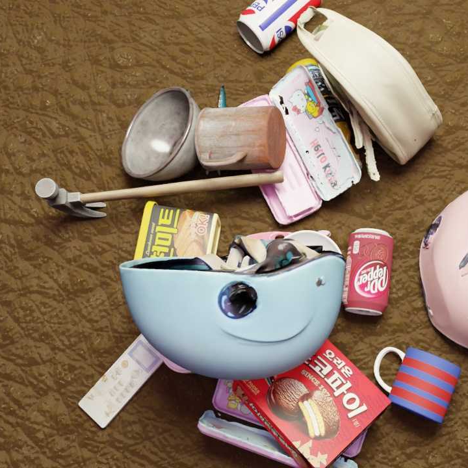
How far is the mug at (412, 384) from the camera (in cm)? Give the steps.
Opposite edges: (374, 362), (452, 396)
Real size ≈ 11.4 cm
Size in the image = sqrt((452 - 374)^2 + (396 - 362)^2) = 85 px
Focal length ≈ 600 px
Distance from the camera = focal length * real size / size in the image = 600 * 11.4 / 85 = 80.5 cm
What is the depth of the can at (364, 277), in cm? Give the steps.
Opposite edges: (372, 228), (363, 315)
Real size ≈ 12.2 cm
Size in the image = sqrt((372 - 363)^2 + (315 - 228)^2) = 87 px
Distance from the camera = focal length * real size / size in the image = 600 * 12.2 / 87 = 84.1 cm
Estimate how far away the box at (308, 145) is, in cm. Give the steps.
Opposite edges: (256, 97), (319, 209)
Real size ≈ 18.9 cm
Size in the image = sqrt((319 - 256)^2 + (209 - 97)^2) = 129 px
Distance from the camera = focal length * real size / size in the image = 600 * 18.9 / 129 = 87.9 cm
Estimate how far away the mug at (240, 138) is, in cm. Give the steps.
Opposite edges: (194, 139), (286, 139)
Real size ≈ 12.6 cm
Size in the image = 286 - 194 = 92 px
Distance from the camera = focal length * real size / size in the image = 600 * 12.6 / 92 = 82.2 cm
